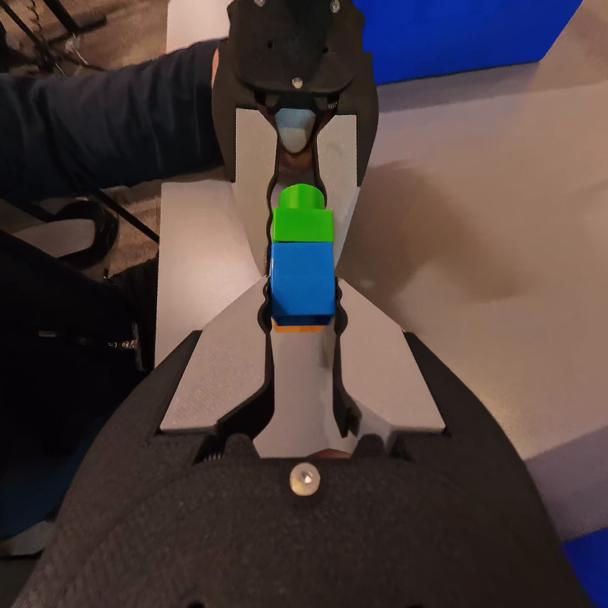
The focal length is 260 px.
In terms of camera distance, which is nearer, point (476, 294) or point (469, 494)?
point (469, 494)

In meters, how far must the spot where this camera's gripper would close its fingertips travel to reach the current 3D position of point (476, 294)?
0.151

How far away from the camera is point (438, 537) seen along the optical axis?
0.043 metres

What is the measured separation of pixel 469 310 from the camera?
0.205 meters

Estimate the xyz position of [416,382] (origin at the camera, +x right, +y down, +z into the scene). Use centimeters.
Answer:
(3.3, 2.3, 7.4)

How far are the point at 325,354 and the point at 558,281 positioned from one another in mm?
191

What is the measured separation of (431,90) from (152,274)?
489mm

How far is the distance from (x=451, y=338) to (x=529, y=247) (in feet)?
0.337

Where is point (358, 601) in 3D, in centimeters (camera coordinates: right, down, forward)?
(0.8, 4.3, 3.7)

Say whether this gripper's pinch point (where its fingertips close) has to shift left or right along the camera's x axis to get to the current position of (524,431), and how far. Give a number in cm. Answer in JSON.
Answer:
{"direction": "right", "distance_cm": 15.2}

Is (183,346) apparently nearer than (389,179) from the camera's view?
Yes

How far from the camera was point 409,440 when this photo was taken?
60mm

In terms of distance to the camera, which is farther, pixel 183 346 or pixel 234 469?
pixel 183 346

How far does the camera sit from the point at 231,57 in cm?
14.4

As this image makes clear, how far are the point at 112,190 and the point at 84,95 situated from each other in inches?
59.93

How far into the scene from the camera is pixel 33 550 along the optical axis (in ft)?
1.353

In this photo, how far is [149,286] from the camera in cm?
45.6

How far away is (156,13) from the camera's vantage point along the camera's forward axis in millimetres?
1926

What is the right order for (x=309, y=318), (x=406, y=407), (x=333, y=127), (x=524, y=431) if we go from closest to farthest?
(x=406, y=407), (x=309, y=318), (x=333, y=127), (x=524, y=431)

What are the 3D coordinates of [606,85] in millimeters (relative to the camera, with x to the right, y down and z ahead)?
(285, -206, 241)

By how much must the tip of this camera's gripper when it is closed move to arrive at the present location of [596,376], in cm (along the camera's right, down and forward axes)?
(20.3, 6.5, 2.4)

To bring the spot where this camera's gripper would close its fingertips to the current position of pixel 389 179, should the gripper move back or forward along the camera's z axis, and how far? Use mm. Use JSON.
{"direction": "forward", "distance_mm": 101}

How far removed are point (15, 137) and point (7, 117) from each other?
0.018 meters

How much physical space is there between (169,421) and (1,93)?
1.343 ft

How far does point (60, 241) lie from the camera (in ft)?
1.557

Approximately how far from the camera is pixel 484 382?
18.8cm

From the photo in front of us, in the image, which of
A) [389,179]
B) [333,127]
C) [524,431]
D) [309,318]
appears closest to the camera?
[309,318]
